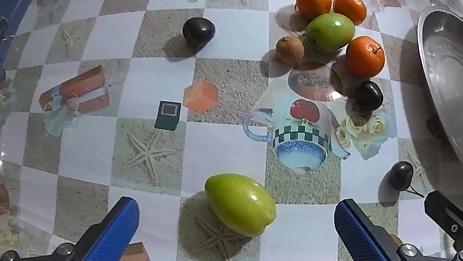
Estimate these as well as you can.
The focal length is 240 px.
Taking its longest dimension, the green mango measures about 5.1 centimeters.
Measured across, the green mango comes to 3.6 centimeters.
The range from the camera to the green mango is 14.8 centimeters.
